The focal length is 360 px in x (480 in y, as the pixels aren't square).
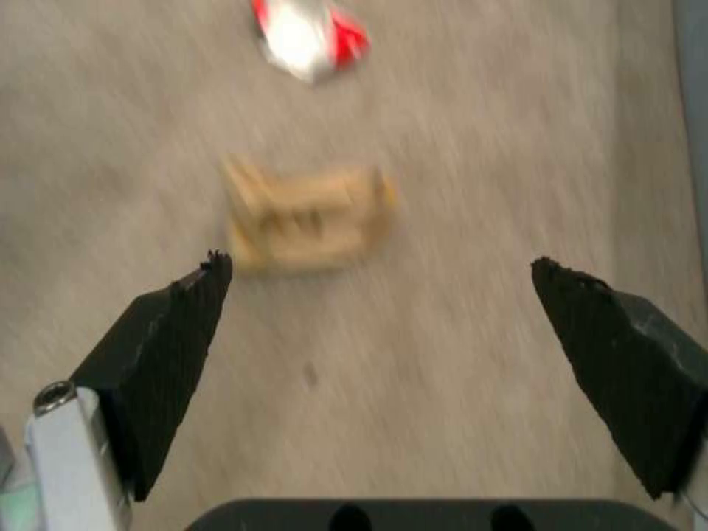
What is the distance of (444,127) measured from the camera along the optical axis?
49.7 cm

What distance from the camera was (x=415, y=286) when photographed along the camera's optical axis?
0.390 meters

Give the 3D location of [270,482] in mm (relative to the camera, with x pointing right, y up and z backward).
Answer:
(-69, -133, -293)

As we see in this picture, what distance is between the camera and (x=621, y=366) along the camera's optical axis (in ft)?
0.285

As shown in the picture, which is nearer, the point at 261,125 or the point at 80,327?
the point at 80,327

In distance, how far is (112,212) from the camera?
359 mm

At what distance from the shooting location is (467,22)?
61.0cm

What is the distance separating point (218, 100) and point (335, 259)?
0.221 m

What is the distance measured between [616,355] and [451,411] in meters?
0.271

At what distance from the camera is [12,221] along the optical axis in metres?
0.337

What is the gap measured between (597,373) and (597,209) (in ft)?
1.580

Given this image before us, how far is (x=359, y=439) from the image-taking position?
0.318 meters

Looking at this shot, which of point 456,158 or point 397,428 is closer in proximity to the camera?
point 397,428

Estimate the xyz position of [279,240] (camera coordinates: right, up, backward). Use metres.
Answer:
(-0.072, 0.018, -0.345)

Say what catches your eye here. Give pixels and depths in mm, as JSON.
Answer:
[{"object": "red-and-white wrapper", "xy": [310, 37], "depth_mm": 481}]

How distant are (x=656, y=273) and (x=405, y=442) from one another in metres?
0.386

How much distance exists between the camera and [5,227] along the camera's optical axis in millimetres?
334
